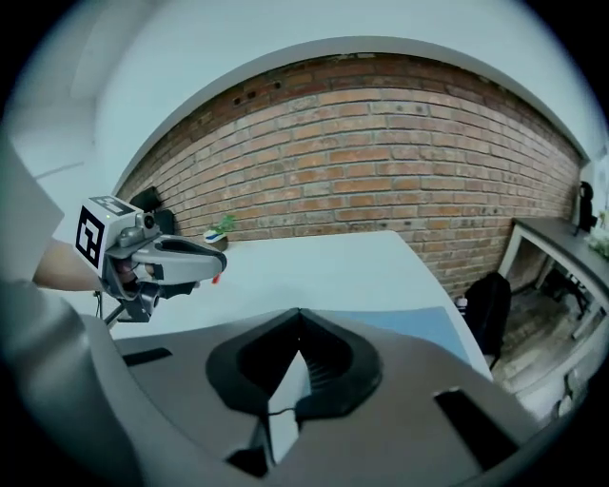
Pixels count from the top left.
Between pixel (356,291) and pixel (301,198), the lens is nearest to pixel (356,291).
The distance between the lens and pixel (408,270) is 27.9 cm.
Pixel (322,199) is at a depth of 58.3 cm.
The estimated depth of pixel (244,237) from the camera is 75.1 cm.
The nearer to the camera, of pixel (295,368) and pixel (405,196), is pixel (295,368).
